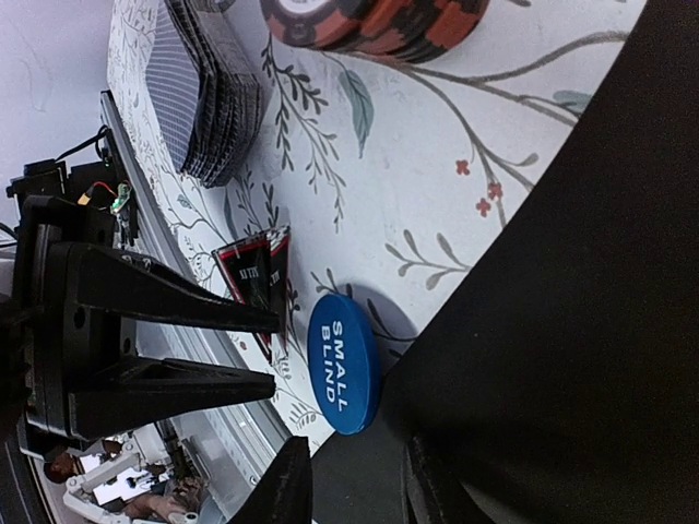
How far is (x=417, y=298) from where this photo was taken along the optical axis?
4.06 inches

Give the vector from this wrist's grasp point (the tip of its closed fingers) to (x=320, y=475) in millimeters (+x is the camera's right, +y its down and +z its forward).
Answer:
(-16, 49, 61)

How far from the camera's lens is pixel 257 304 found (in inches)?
6.39

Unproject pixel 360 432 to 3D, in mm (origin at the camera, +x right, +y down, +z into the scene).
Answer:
(3, 62, 123)

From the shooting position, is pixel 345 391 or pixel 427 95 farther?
pixel 345 391

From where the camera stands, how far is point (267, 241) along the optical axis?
0.148m

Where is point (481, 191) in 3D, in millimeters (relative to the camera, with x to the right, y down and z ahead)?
(30, -16, 81)

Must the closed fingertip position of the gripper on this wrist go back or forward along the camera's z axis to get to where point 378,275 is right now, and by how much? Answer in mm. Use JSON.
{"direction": "forward", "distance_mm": 19}

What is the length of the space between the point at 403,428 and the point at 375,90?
100mm

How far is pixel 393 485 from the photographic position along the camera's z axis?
0.118 meters

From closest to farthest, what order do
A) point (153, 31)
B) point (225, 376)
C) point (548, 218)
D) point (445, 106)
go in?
point (548, 218) → point (445, 106) → point (225, 376) → point (153, 31)

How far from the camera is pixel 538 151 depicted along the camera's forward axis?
0.068 m

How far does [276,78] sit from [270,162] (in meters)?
0.033

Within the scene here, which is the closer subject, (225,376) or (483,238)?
(483,238)

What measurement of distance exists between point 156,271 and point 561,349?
0.503 ft

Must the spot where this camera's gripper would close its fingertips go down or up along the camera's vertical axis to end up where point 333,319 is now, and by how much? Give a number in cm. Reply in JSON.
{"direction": "up", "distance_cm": 3.3}

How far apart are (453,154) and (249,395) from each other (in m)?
0.107

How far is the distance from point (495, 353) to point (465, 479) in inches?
1.78

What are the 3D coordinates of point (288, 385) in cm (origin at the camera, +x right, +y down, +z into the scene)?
(-3.1, 6.3, 17.9)

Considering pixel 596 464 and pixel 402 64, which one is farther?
pixel 402 64

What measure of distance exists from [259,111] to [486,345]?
116 millimetres

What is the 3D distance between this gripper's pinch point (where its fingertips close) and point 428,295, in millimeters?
47

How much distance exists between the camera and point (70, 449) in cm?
10.7

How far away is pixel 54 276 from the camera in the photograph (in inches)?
3.89

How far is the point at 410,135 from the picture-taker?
91mm

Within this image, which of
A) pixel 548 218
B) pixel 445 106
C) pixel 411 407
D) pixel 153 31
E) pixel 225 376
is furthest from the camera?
pixel 153 31

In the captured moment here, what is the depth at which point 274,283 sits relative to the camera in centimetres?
15.2
